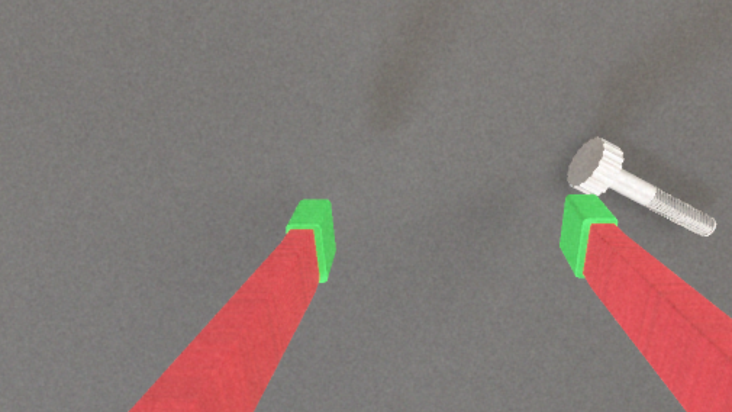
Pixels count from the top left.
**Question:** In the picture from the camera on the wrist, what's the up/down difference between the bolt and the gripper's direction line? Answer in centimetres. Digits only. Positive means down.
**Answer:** -1.0

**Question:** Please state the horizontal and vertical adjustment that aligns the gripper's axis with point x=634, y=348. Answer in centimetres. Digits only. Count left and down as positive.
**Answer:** [-10.8, 10.4]

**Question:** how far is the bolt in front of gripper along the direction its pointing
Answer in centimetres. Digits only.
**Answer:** 2.5

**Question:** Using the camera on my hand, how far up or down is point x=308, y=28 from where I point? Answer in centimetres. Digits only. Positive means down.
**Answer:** -6.3

